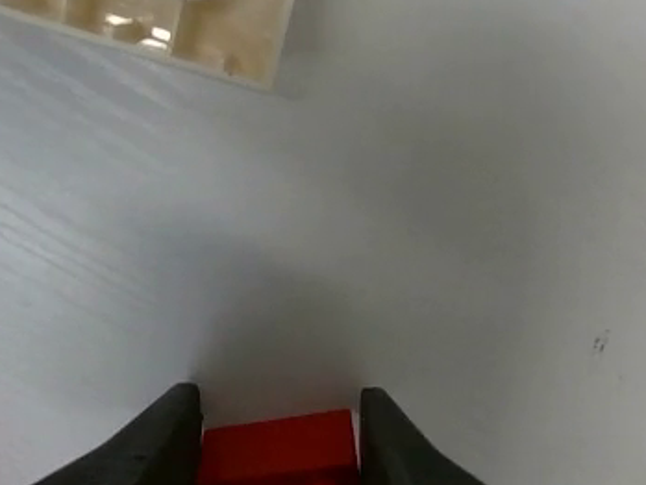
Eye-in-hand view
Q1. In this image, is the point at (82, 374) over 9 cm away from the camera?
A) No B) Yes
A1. B

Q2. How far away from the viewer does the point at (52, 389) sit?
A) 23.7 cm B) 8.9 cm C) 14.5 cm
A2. C

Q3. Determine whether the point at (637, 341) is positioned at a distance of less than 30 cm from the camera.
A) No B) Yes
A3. B

